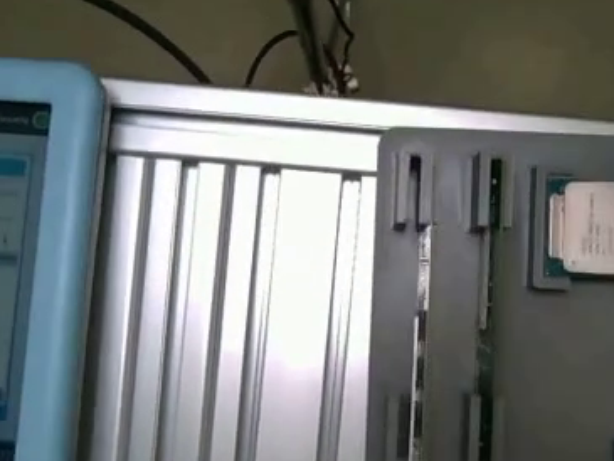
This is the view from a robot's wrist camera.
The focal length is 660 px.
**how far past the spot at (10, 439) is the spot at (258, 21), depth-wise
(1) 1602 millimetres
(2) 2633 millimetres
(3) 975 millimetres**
(3) 975 millimetres

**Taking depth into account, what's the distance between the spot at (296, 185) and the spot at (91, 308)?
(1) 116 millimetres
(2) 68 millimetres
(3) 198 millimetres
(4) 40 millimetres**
(1) 116 millimetres

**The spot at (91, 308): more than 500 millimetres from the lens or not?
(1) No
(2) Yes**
(1) No

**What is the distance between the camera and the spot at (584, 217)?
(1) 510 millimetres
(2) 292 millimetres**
(2) 292 millimetres

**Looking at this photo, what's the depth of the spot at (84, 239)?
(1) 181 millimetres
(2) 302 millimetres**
(2) 302 millimetres

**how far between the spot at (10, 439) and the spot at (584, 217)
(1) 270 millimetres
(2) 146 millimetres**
(1) 270 millimetres

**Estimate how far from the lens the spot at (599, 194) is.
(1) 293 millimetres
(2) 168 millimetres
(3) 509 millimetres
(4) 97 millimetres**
(1) 293 millimetres

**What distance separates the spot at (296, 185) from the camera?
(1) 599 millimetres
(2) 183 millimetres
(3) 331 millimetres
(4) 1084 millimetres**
(3) 331 millimetres

